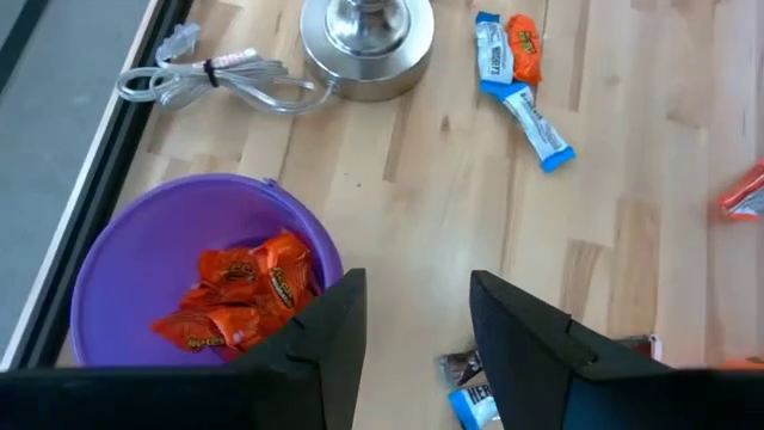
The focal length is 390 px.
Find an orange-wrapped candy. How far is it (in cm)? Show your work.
Position in the image: (256, 288)
Edges: (176, 313), (313, 278)
Apparent size = sqrt((313 - 176)**2 + (313 - 278)**2) = 141 px
Actual size ~ 9.9 cm
Distance from the camera = focal length * actual size / apparent size = 390 * 9.9 / 141 = 27.4 cm
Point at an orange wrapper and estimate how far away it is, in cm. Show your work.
Position in the image: (521, 25)
Edges: (513, 52), (541, 47)
Apparent size = sqrt((541 - 513)**2 + (52 - 47)**2) = 28 px
Actual size ~ 2.9 cm
Distance from the camera = focal length * actual size / apparent size = 390 * 2.9 / 28 = 40.4 cm
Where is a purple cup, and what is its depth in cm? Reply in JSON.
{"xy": [208, 210], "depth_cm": 26.8}
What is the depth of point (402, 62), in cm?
34.7
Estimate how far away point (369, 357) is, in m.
0.323
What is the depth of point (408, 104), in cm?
37.4
